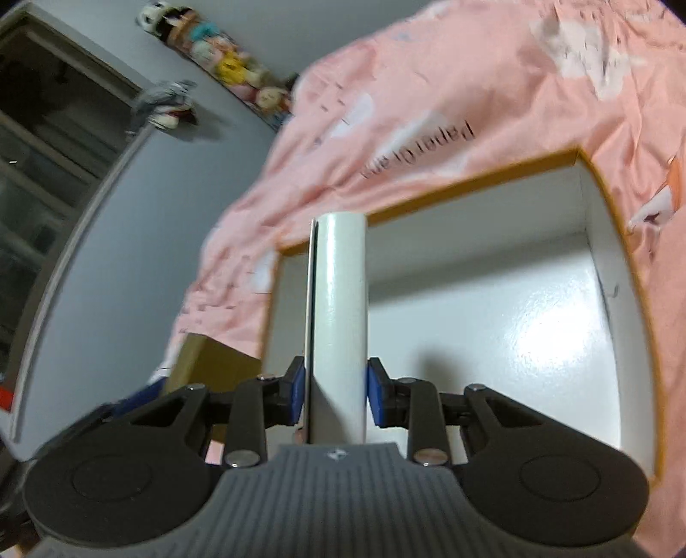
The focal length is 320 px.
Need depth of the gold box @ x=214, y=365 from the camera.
174 mm
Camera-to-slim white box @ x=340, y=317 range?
128 mm
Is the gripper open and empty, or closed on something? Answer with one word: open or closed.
Closed
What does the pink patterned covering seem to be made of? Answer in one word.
Fabric
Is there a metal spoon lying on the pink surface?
No, there is no metal spoon on the pink surface.
